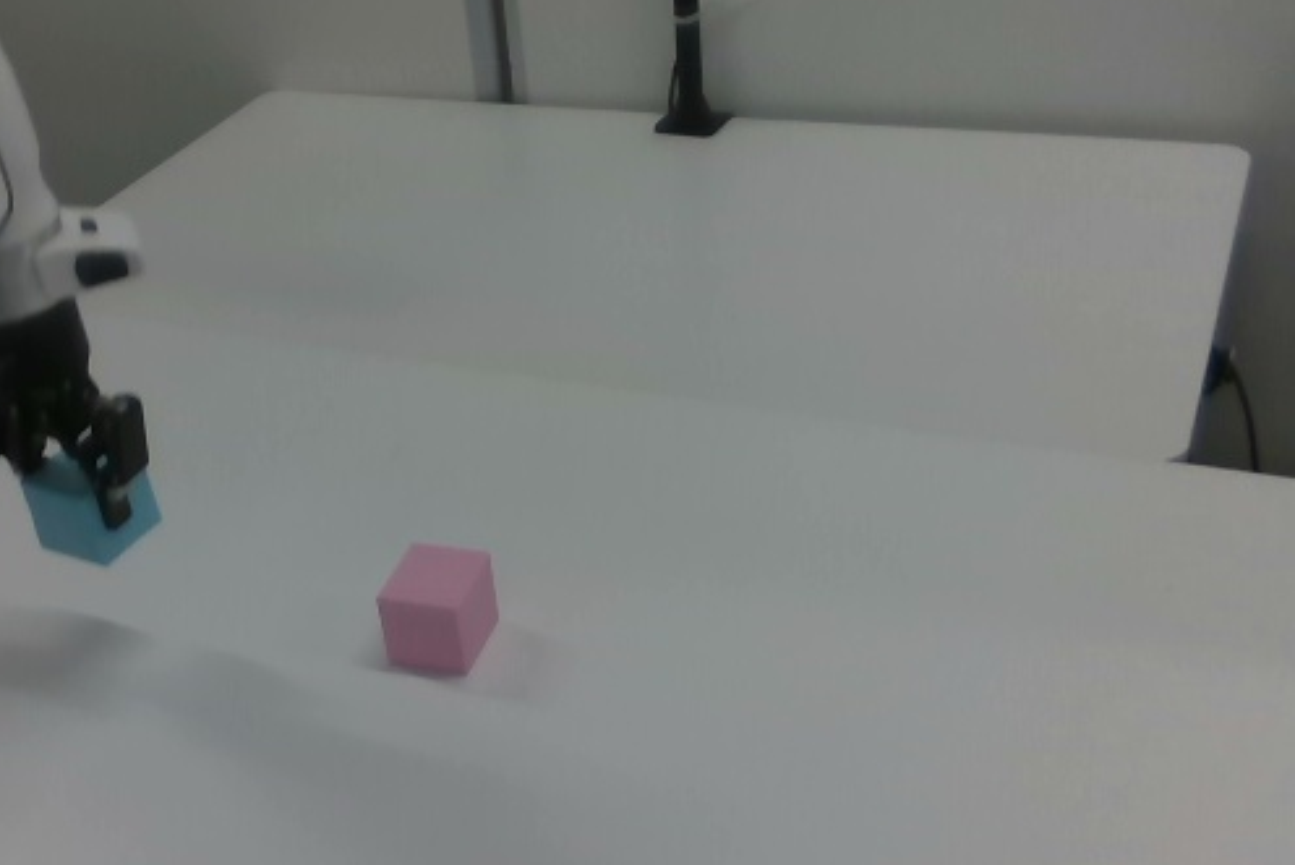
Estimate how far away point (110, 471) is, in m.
1.046
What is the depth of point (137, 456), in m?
1.056
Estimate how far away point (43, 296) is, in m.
0.977
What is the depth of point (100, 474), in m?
1.055
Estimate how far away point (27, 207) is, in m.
0.954
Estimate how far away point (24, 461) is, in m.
1.091
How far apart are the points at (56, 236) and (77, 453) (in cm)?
15.0
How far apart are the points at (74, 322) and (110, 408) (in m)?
0.060
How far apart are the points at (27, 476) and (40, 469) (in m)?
0.013
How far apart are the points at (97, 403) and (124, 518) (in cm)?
9.5
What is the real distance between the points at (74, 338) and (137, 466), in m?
0.097
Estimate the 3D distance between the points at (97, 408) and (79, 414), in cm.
1.3
